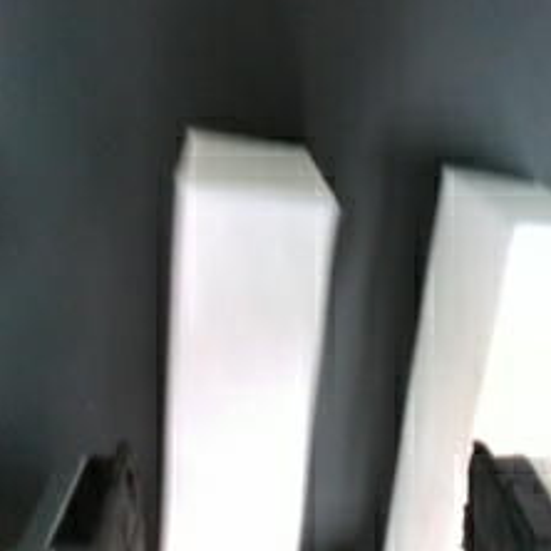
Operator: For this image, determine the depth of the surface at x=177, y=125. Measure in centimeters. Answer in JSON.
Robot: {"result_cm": 10.3}
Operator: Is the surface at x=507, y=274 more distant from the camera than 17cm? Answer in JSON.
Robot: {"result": false}
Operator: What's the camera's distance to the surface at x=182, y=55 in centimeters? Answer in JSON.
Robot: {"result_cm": 10.0}
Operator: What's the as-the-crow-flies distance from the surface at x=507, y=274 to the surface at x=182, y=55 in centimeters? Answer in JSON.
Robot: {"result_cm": 8.4}
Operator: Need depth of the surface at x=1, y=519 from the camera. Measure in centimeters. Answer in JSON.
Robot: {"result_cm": 11.7}
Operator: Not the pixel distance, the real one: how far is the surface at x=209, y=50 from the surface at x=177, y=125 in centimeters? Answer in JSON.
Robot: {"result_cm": 1.4}
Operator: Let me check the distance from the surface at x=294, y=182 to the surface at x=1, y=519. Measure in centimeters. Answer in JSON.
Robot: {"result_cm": 10.6}
